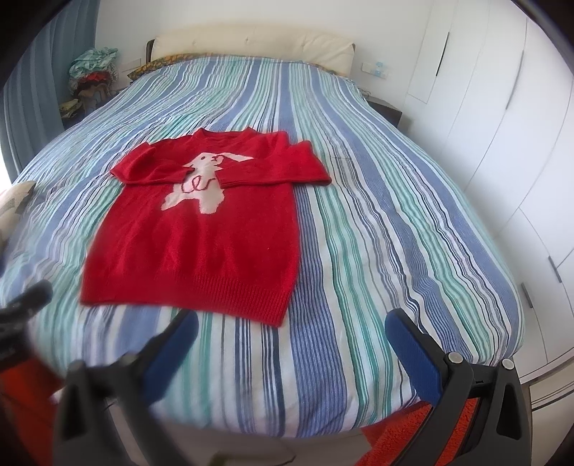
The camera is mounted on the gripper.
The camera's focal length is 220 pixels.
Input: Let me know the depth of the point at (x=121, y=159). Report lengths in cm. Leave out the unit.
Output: 42.9
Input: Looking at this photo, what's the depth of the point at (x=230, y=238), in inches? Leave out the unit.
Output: 12.5
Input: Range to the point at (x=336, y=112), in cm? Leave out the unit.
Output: 80.2
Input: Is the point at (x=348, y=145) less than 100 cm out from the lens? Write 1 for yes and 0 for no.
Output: 1
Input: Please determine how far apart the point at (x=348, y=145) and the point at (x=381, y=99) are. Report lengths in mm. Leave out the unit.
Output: 1485
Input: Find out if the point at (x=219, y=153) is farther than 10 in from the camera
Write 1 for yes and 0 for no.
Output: 1
